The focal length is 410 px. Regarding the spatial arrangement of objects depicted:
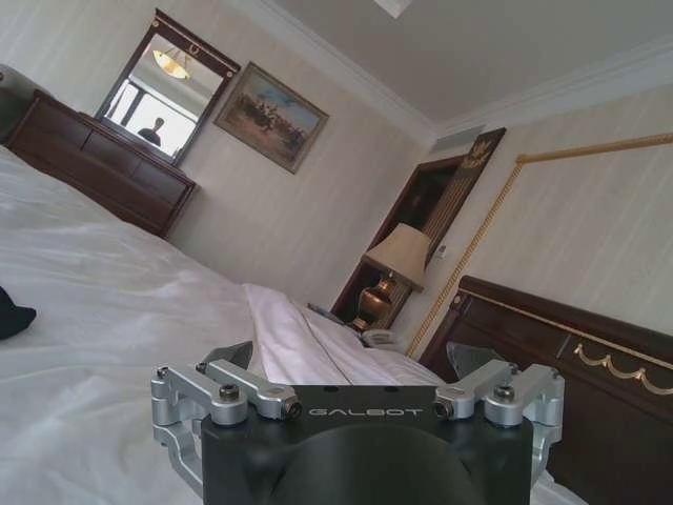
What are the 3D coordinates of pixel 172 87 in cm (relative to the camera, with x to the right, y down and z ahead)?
(-127.8, -135.0, 329.1)

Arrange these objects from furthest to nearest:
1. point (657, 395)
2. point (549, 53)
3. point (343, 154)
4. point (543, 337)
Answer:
point (343, 154)
point (549, 53)
point (543, 337)
point (657, 395)

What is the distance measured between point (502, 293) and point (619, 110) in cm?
103.3

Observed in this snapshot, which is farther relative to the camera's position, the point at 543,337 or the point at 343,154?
the point at 343,154

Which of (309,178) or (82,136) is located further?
(309,178)

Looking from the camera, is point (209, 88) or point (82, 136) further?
point (209, 88)

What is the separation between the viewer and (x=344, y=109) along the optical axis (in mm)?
3690

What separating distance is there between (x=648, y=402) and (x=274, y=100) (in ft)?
10.66

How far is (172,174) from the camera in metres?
2.96

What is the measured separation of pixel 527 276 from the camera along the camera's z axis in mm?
1884

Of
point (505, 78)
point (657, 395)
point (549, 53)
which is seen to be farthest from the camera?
point (505, 78)

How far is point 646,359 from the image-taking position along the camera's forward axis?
1.22m

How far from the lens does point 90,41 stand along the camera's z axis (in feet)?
10.29

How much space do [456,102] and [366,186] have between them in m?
1.04

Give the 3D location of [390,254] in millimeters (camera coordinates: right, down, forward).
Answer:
(352, -10, 2486)

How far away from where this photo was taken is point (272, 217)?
3653mm

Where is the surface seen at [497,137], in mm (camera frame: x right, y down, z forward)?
(1126, -805, 2789)

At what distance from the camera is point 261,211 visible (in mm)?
3622

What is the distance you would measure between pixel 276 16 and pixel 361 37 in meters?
0.81

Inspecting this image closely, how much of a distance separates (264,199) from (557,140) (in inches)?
90.33

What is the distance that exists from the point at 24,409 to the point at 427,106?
147.47 inches

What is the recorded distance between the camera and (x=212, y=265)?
357.8 centimetres

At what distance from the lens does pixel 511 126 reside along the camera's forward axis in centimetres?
274.4
